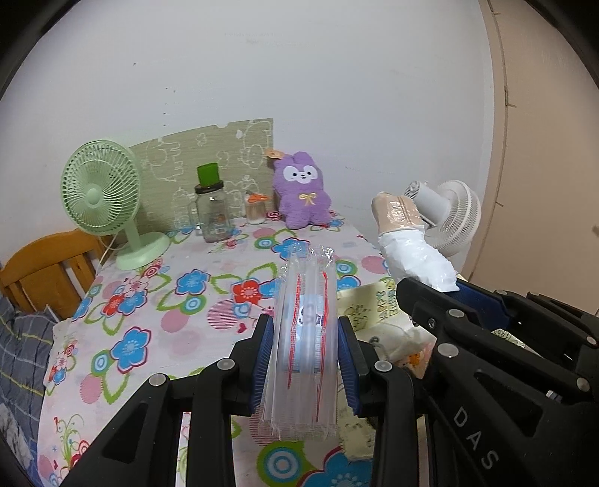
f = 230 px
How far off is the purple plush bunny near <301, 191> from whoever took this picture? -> 0.556 meters, roughly.
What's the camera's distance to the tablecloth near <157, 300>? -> Somewhere near 0.366 meters.
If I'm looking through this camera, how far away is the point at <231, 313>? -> That's 0.343 meters.
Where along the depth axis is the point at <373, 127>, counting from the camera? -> 0.630 meters.
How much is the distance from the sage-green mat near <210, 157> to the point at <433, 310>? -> About 0.641 meters.
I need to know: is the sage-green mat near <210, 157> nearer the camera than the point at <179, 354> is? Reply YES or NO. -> NO.
